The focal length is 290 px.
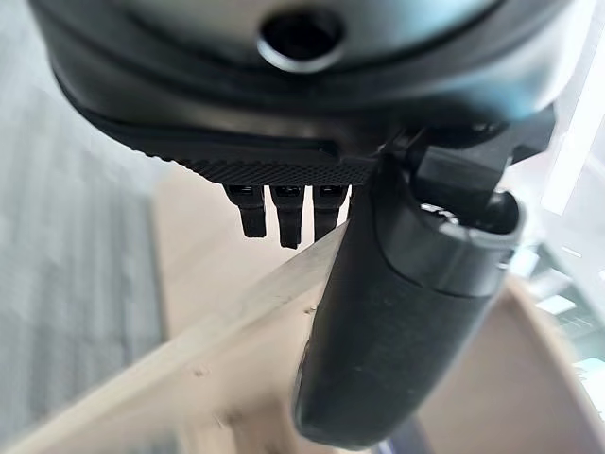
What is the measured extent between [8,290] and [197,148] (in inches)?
31.26

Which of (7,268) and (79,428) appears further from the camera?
(7,268)

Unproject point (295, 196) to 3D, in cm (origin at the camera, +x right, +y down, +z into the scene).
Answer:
(-0.9, -1.9, 13.1)

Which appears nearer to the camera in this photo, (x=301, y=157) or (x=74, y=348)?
(x=301, y=157)

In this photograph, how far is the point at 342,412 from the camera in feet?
0.23

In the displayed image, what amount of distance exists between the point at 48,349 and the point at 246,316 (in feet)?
2.26

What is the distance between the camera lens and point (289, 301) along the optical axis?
0.398 ft

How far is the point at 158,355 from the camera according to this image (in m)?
0.14

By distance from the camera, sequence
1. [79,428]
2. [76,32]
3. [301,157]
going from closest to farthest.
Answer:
[76,32] < [301,157] < [79,428]

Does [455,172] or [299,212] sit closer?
[455,172]

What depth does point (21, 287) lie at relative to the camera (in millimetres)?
588

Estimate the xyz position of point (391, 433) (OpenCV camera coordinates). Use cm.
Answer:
(2.0, 5.1, 7.4)

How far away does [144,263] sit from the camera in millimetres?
849

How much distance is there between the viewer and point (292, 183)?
0.10m

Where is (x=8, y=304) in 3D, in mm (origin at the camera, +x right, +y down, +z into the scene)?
(-611, 133, 557)

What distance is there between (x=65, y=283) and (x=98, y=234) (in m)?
0.18

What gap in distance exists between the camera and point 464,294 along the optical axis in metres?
0.05

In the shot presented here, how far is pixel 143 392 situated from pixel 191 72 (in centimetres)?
18.3

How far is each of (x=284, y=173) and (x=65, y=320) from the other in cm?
77.8

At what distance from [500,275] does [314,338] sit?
43 millimetres

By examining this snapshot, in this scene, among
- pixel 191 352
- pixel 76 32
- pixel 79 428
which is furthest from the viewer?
pixel 79 428

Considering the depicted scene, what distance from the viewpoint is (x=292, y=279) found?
126 millimetres

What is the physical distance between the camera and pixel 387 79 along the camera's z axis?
0.153 ft
